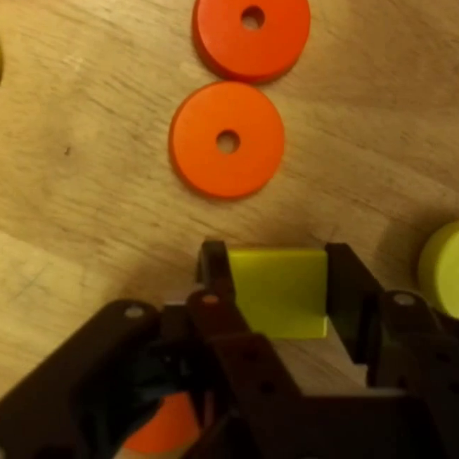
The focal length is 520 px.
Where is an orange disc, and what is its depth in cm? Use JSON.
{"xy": [253, 10], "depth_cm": 15.9}
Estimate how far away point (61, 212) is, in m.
0.168
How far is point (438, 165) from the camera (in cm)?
17.6
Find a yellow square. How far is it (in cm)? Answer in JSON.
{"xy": [278, 275], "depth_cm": 16.3}
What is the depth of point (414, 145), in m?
0.175
